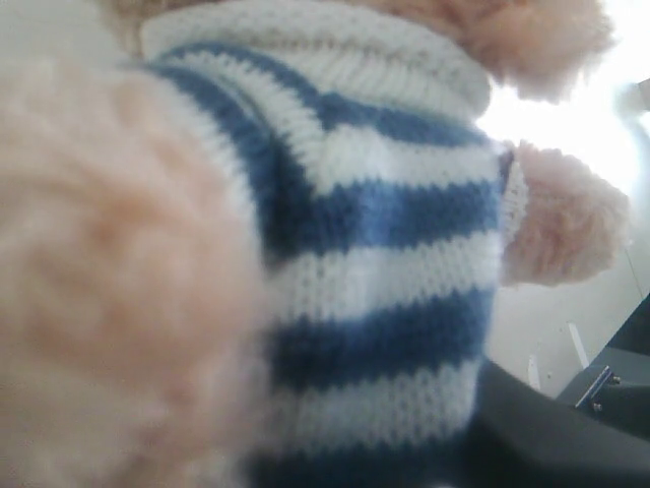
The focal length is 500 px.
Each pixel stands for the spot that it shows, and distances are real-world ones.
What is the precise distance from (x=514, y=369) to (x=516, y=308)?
64 millimetres

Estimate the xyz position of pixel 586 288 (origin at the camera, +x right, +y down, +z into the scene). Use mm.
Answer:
(335, 85, 642)

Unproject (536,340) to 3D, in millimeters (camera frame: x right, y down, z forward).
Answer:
(220, 122, 519)

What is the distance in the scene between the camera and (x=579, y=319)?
0.600m

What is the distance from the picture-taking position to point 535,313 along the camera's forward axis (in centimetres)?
53.5

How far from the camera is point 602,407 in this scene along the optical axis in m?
0.486

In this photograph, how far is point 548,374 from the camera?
1.684ft

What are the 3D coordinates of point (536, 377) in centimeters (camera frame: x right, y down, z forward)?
(21.0, 15.4, 49.6)

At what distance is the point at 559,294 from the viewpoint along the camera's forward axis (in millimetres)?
583

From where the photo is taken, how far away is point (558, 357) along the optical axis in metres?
0.537

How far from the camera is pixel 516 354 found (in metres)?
0.486

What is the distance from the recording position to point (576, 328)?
58.6 centimetres

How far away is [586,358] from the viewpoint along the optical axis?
0.581 metres
